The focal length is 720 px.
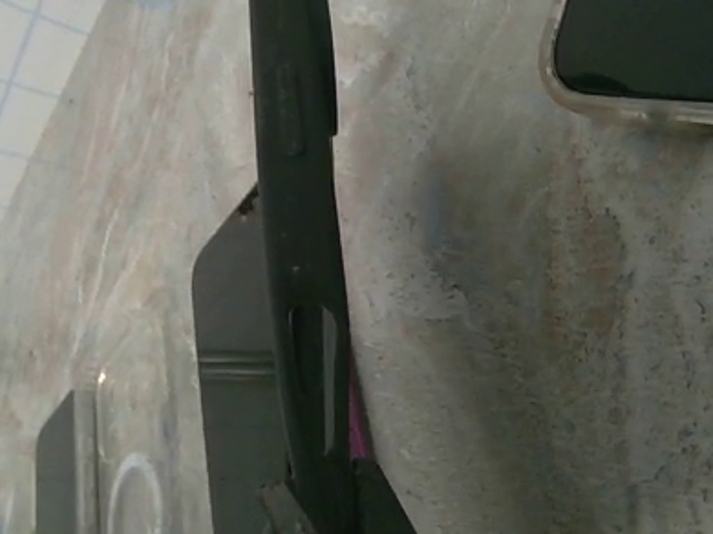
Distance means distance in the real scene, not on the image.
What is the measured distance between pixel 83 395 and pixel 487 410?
243mm

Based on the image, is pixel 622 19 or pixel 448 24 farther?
pixel 448 24

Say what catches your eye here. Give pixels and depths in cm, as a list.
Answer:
- empty black phone case (293, 167): 8.5 cm

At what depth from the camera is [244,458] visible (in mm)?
206

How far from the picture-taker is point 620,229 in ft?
0.437

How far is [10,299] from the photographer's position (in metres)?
0.552

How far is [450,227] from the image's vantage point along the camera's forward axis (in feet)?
0.555

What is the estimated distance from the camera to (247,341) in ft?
0.706

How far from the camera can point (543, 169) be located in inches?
5.89

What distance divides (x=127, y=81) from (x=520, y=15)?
11.78 inches

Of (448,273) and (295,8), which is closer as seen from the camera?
(295,8)

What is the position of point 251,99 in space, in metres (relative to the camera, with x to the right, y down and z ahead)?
(-0.040, -0.063, 0.267)

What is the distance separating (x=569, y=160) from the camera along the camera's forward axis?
14.5 centimetres

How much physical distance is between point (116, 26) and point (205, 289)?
0.280 meters

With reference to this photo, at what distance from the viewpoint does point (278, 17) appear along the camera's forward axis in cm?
9.1

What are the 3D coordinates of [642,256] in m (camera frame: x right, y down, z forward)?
(0.050, -0.002, 0.129)

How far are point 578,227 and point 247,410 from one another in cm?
11.3

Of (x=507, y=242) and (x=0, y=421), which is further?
(x=0, y=421)
